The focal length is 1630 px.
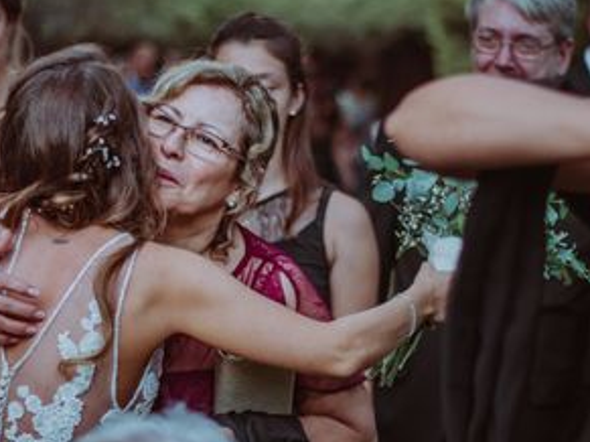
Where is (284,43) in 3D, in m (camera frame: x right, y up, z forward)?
(-0.03, 0.52, 4.80)

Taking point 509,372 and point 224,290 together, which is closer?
point 509,372

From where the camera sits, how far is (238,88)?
3822mm

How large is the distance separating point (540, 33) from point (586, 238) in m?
0.74

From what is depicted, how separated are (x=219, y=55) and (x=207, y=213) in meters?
1.15

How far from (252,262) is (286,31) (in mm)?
1308

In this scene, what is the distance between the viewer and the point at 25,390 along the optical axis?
325cm

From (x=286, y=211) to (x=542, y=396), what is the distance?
3.31ft

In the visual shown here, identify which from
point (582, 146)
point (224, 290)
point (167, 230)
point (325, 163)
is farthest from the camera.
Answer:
point (325, 163)

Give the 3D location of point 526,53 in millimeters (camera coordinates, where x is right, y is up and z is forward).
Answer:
(706, 511, 4998)

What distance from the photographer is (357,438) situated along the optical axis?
3628 mm

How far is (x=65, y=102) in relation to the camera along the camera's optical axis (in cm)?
334

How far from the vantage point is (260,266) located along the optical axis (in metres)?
3.70

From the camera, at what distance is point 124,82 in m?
3.45

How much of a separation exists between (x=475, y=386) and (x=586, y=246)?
7.06ft

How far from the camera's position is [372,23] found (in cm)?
4244

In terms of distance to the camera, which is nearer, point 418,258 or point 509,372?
point 509,372

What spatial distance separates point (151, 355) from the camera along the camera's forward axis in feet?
11.0

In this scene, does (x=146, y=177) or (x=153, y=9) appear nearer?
(x=146, y=177)

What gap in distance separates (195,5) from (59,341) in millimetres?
41916

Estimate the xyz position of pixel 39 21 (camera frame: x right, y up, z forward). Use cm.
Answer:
(-628, 491, 4030)

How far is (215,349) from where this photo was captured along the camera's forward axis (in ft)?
11.5

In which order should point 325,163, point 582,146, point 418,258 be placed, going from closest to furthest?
point 582,146 < point 418,258 < point 325,163
